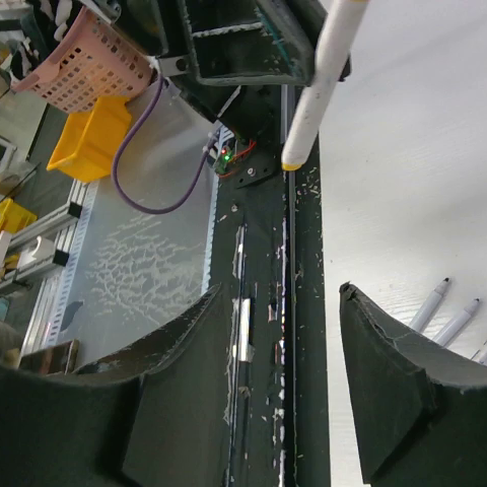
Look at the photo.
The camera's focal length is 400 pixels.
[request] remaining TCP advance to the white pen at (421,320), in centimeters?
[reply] 7.7
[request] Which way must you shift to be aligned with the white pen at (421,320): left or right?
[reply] right
